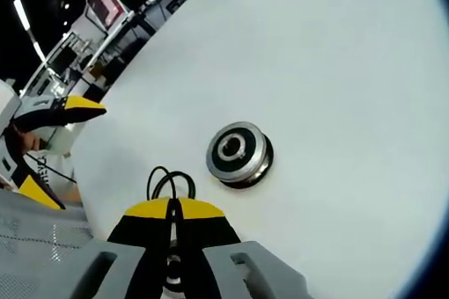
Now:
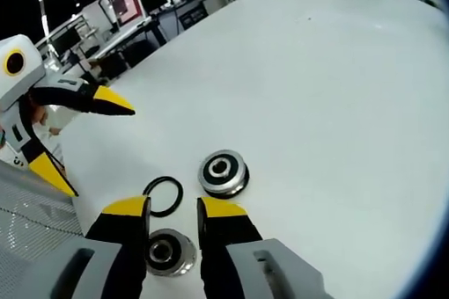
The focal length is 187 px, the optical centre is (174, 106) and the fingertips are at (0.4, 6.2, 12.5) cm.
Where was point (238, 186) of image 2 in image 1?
[261, 166]
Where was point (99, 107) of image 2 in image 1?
[73, 116]
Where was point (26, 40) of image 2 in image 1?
out of view
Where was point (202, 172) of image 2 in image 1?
[210, 159]
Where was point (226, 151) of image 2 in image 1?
[236, 124]
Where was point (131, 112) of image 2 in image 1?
[103, 111]
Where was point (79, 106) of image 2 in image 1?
[58, 121]
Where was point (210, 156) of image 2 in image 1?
[218, 136]
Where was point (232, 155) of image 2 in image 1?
[245, 127]
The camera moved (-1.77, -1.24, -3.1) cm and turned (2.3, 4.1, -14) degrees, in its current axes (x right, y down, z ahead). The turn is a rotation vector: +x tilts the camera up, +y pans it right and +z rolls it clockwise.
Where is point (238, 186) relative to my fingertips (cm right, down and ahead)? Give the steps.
Match in image 1: (261, 166)
Lens distortion: too large to triangulate
Depth ≈ 13.6 cm
Right of the camera ≈ 5.2 cm
Down from the camera ≈ 6.5 cm
Offset = (right, down, depth) - fingertips = (5.2, 6.5, 13.6) - (0.4, 6.2, 12.5) = (4.8, 0.3, 1.1) cm
Would closing now pinch that exact spot? maybe
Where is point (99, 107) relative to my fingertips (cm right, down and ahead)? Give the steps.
Match in image 1: (73, 116)
Lens distortion: too large to triangulate
Depth ≈ 19.2 cm
Right of the camera ≈ -8.1 cm
Down from the camera ≈ 0.1 cm
Offset = (right, down, depth) - fingertips = (-8.1, 0.1, 19.2) - (0.4, 6.2, 12.5) = (-8.5, -6.1, 6.7) cm
Would closing now pinch that exact spot? no
